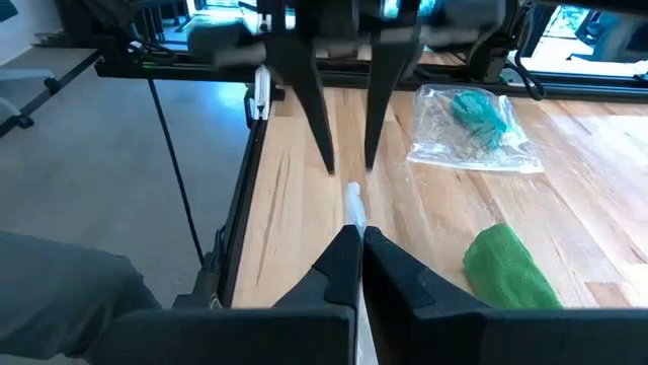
From where the picture was taken, the surface at (x=521, y=121) is about 0.5 meters away.
The surface at (x=75, y=37) lies at roughly 2.4 meters from the camera.
Of the surface at (x=77, y=115) and the surface at (x=10, y=150), the more remote from the camera is the surface at (x=77, y=115).
Looking at the surface at (x=528, y=134) and the surface at (x=66, y=215), the one further back is the surface at (x=66, y=215).
The distance between the lens and the surface at (x=249, y=213) is 0.3 meters.
The 3D distance between the surface at (x=77, y=115) and the surface at (x=75, y=37) comes to 1.1 meters.
